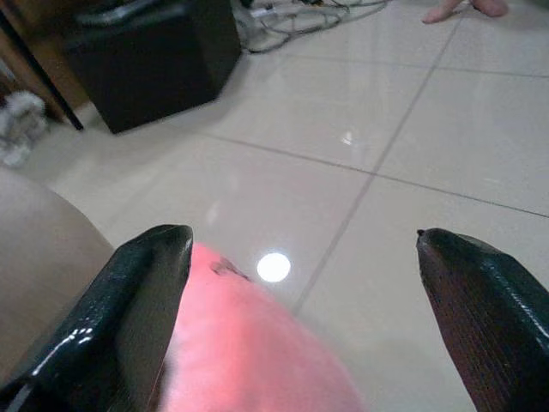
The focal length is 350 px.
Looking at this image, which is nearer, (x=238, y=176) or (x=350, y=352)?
(x=350, y=352)

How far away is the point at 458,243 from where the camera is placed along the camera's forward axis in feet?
0.275

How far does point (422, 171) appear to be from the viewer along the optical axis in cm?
80.4

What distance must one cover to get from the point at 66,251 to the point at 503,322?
34.5cm

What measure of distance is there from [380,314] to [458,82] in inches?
29.07

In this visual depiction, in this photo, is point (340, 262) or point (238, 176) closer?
point (340, 262)

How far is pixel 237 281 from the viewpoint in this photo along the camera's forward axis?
28.1 cm

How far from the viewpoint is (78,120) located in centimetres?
117.5

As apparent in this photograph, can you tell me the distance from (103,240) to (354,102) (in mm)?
823

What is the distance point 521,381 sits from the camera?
0.060 metres

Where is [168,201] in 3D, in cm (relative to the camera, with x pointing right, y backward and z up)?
(-26.7, -86.5, 1.1)

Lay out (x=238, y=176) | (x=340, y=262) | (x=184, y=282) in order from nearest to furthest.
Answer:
(x=184, y=282)
(x=340, y=262)
(x=238, y=176)

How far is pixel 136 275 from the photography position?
0.226 feet

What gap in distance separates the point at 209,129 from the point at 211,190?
0.257 meters

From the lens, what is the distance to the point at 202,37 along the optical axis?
3.400 feet

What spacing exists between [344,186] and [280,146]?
22.2 cm

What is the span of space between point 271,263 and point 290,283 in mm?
63

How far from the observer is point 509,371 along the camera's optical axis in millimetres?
63

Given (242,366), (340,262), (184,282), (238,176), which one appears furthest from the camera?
(238,176)

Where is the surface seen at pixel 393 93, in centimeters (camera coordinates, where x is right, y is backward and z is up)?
(33.3, -100.4, 32.1)

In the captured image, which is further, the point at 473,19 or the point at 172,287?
the point at 473,19

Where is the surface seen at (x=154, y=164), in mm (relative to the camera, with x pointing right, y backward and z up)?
(-338, -970, 115)

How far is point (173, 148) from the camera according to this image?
1005 mm
